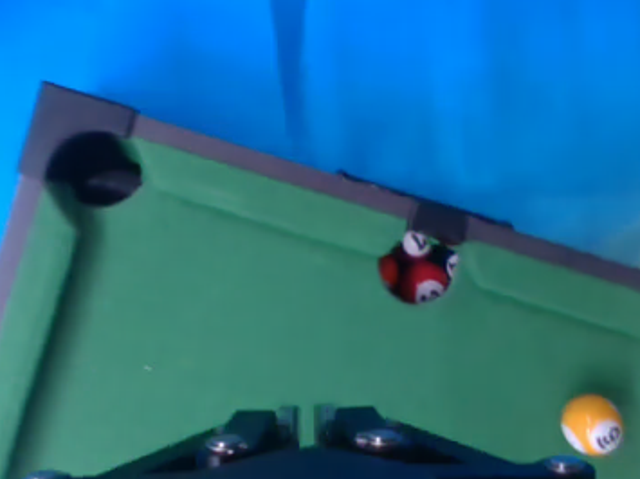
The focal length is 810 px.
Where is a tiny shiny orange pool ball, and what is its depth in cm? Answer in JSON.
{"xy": [592, 427], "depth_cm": 35.0}
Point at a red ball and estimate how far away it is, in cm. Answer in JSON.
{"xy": [424, 283], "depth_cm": 39.0}
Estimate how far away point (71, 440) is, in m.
0.356
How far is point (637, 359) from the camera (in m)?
0.374
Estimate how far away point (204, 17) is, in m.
0.403
